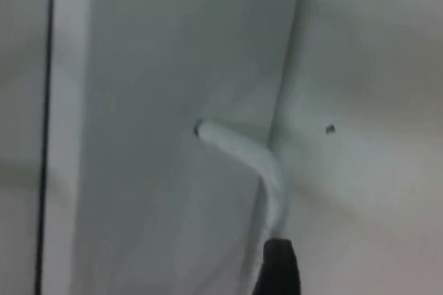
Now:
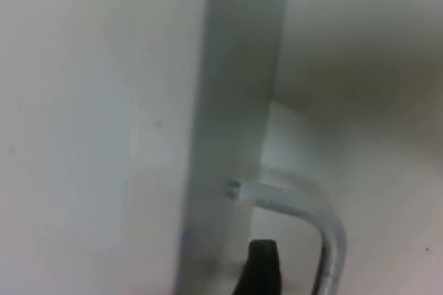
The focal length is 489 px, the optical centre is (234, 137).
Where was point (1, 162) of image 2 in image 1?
[414, 247]
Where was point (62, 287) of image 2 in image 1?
out of view
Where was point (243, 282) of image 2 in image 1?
on the gripper
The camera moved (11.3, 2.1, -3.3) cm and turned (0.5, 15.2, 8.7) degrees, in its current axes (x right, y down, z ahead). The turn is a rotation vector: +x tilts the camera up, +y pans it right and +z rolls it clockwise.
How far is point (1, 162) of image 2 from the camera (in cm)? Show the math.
Match in image 1: (414, 247)
Lens distortion: small
Without the rotation = (414, 247) rotated by (-0.5, -15.2, -8.7) degrees = (291, 227)
Shift in x = 291 - 1 = 290 px
Pixels from centre = 291 - 234 = 57 px
Depth = (focal length * move right - pixels from centre * move ahead) / shift = (489 * 11.3 - 57 * (-3.3)) / 290 = (5525.7 - (-188.1)) / 290 = 5713.8 / 290 = 19.7 cm
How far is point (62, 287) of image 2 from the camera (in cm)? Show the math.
Match in image 1: out of view, so can't triangulate
Depth by eye ~ 20.0 cm
